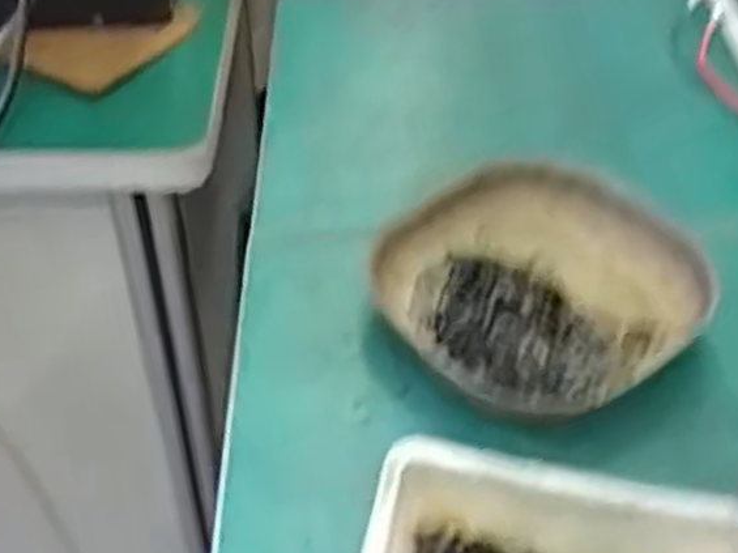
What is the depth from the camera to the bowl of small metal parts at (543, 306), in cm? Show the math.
Edge pixels: (369, 291), (719, 291)
Real size parallel to the image plane ≈ 17.5 cm
Size in pixels = 719 - 369 = 350 px
Focal length ≈ 1000 px
Depth = focal length × real size / size in pixels = 1000 × 17.5 / 350 = 50.0 cm
